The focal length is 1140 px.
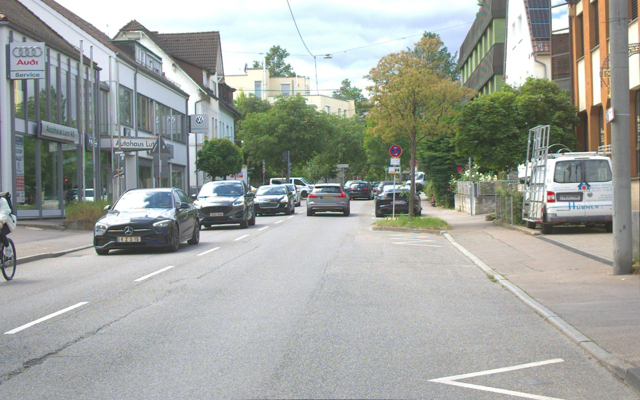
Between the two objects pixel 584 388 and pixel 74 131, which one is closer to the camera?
pixel 584 388

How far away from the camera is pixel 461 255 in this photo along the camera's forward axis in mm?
23759

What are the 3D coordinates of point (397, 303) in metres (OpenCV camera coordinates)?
(1.00, 1.34, 14.33)

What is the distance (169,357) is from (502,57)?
51829mm

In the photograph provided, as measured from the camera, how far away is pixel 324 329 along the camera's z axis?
461 inches

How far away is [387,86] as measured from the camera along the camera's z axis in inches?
1384

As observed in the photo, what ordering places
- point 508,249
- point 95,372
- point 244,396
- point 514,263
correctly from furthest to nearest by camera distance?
point 508,249, point 514,263, point 95,372, point 244,396

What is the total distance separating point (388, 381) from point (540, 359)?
1695 mm

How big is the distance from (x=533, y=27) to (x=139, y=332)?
4109 centimetres

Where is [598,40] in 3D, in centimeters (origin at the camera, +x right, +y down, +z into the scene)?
(864, -475, 3512)

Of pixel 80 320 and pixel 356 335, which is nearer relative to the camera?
pixel 356 335

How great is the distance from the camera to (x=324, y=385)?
8.49 m

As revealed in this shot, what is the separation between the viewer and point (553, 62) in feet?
150

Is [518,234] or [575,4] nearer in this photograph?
[518,234]

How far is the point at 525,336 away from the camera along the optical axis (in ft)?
37.1

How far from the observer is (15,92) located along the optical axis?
37.6m

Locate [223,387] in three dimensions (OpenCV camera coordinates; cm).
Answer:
(-70, 140, 843)

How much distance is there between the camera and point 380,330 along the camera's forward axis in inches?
462

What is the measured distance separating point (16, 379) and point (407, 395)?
303 centimetres

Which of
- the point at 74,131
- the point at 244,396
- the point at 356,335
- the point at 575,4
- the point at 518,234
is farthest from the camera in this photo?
the point at 74,131

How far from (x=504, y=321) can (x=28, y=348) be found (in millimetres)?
5214

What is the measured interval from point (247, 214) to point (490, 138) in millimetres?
8285

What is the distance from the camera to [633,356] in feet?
31.8
